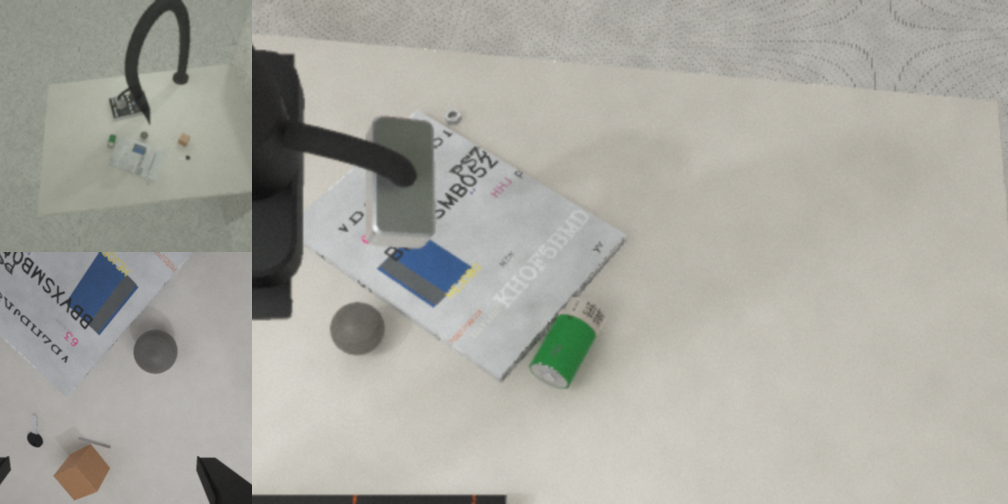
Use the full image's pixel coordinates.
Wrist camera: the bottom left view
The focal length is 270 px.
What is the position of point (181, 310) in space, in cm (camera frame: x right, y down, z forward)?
(5.0, -6.1, 24.0)

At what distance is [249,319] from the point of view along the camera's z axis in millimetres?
226

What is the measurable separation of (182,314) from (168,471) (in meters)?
0.18

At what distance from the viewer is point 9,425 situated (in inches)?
14.86

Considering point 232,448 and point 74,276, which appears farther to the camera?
point 232,448

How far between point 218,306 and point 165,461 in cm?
18.2

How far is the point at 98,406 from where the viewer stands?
1.029 feet

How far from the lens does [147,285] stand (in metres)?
0.23

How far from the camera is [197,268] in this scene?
8.76 inches

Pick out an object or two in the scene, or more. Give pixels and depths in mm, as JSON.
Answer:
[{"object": "ball", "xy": [155, 351], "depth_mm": 223}, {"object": "key", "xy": [34, 434], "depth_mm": 364}, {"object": "block", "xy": [82, 472], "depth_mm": 308}]

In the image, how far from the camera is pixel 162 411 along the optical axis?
0.944 feet

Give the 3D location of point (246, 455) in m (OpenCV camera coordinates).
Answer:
(0.124, 0.079, 0.276)

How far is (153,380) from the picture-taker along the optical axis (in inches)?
10.90

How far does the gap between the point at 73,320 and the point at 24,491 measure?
0.31 metres

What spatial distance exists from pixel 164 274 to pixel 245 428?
16.6cm

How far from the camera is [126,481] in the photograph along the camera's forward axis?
0.35m

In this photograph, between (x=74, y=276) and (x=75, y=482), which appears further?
(x=75, y=482)

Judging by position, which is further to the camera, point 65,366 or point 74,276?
point 65,366
